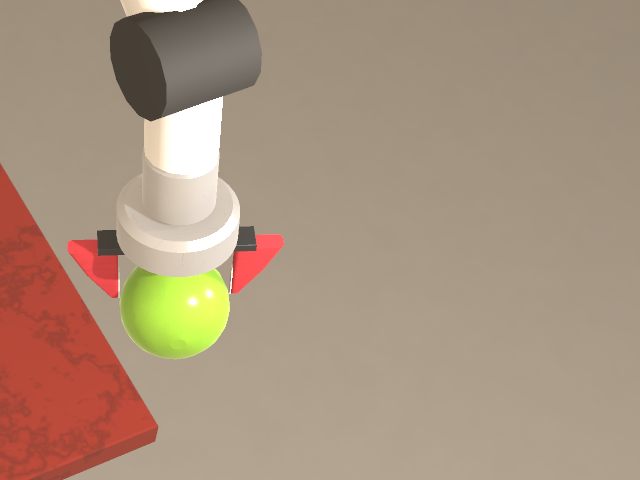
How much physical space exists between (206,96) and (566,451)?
64.13 inches

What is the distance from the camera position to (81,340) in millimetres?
1197

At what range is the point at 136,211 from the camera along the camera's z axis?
778 millimetres

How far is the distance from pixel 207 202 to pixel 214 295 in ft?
0.273

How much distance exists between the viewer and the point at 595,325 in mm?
2390

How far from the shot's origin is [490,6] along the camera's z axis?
9.705 feet

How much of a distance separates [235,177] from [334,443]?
593 millimetres

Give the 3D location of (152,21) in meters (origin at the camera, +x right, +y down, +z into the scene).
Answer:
(-0.088, -0.115, 0.675)

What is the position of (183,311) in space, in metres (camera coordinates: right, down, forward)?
(-0.087, 0.045, 0.815)

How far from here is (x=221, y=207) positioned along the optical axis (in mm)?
789

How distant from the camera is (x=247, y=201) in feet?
7.883

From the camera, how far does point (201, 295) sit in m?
0.821

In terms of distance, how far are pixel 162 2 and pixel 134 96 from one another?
0.055 metres

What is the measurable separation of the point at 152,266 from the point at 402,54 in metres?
2.064

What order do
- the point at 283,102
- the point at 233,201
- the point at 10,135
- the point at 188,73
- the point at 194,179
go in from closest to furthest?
the point at 188,73 < the point at 194,179 < the point at 233,201 < the point at 10,135 < the point at 283,102

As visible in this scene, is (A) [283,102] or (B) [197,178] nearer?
(B) [197,178]

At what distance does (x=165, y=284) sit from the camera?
0.816 m

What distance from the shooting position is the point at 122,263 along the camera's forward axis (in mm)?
2245

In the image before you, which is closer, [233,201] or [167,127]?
[167,127]

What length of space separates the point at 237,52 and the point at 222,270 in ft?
5.261

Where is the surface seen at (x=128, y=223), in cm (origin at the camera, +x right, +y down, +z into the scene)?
(-11.5, -1.0, 77.3)

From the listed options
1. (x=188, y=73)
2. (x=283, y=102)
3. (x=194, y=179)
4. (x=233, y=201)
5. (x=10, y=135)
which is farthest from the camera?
(x=283, y=102)

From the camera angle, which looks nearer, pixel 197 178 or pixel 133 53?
pixel 133 53
